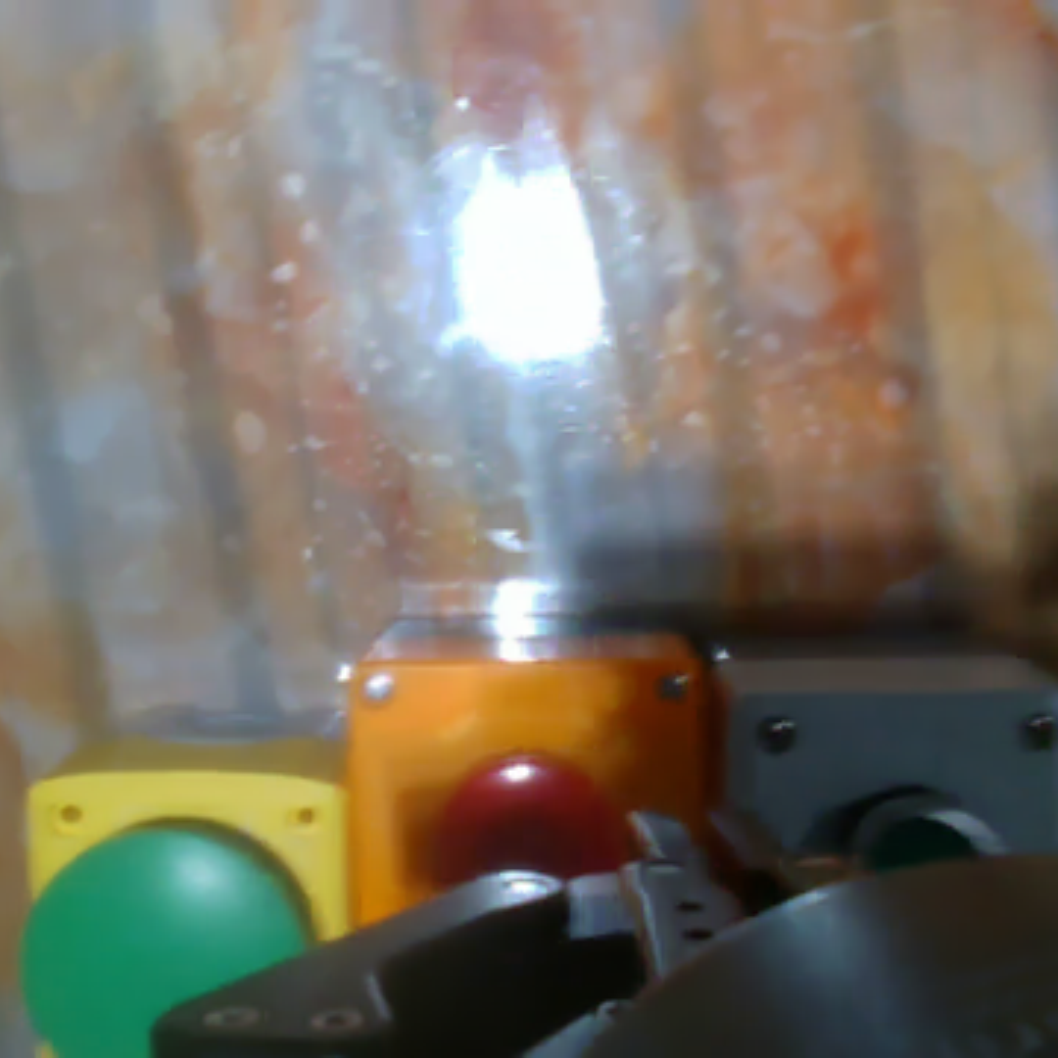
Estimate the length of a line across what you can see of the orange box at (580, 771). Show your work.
Actual span ≈ 7.9 cm
Edges: (348, 782), (709, 765)
Apparent span = √((709 − 348)² + (782 − 765)²) = 361 px
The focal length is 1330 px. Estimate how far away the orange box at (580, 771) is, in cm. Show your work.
Distance from the camera = focal length × actual span ÷ apparent span = 1330 × 7.9 ÷ 361 = 29.1 cm
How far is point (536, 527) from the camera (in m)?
0.349
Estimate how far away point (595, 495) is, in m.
0.348
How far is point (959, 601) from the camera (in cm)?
34.4
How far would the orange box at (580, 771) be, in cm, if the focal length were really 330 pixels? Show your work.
Distance from the camera = focal length × actual span ÷ apparent span = 330 × 7.9 ÷ 361 = 7.2 cm
